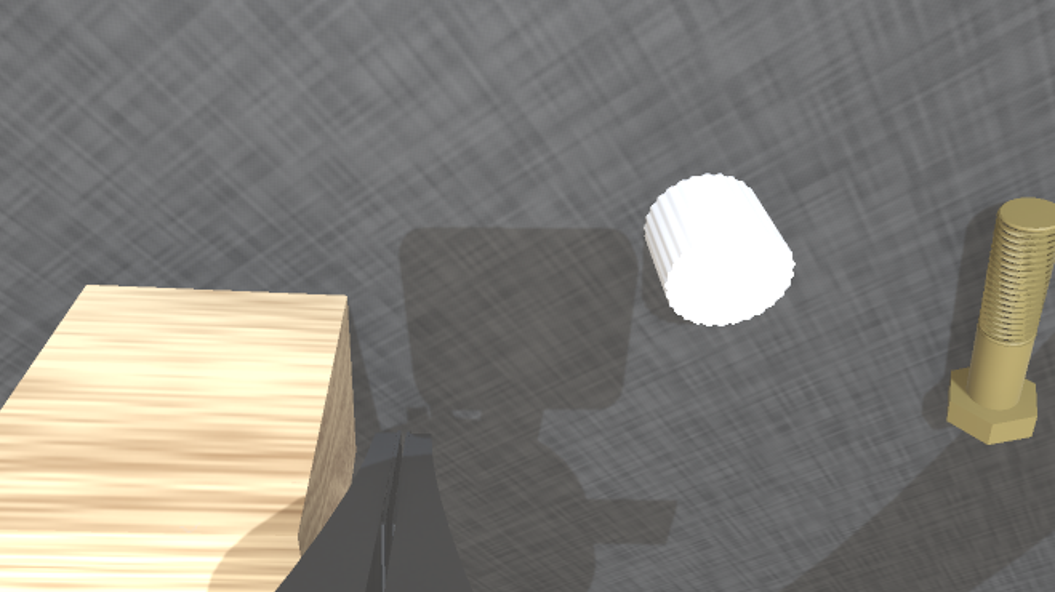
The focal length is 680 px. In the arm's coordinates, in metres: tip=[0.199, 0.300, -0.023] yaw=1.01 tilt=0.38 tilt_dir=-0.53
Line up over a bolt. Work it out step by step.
Bolt: at (1007, 327)
Going straight down, the gripper lands at: (413, 352)
Gap right in the picture ≈ 0.120 m
Gap up in the picture ≈ 0.020 m
Picture right, in the arm's axes = (cos(yaw), sin(yaw)) = (cos(1.01), sin(1.01)) = (0.532, 0.847)
Picture up, in the arm's axes = (-sin(yaw), cos(yaw)) = (-0.847, 0.532)
Move = gap right × picture right + gap up × picture up = 0.120 × (0.532, 0.847) + 0.020 × (-0.847, 0.532) = (0.047, 0.112) m
Target = tip + move = (0.199, 0.300) + (0.047, 0.112) = (0.246, 0.412) m
Distance to move = √(0.047² + 0.112²) = 0.121 m
Lined up before the move (within 0.02 m)? 0.121 ≥ 0.02, so no
